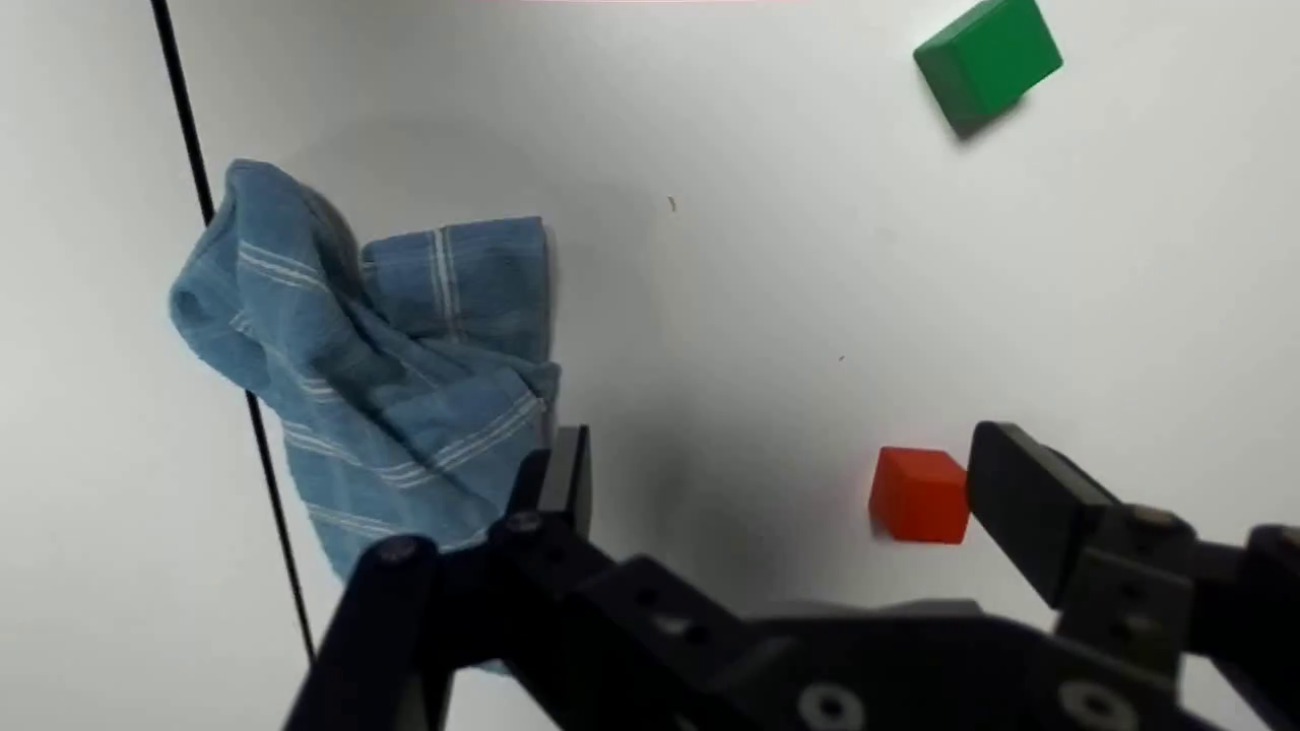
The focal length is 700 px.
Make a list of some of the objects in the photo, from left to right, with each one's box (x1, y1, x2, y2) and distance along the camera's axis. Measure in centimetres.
1. blue striped cloth: [170, 160, 560, 578]; 42.4 cm
2. red cube: [868, 447, 969, 544]; 46.4 cm
3. green block: [914, 0, 1063, 132]; 38.8 cm

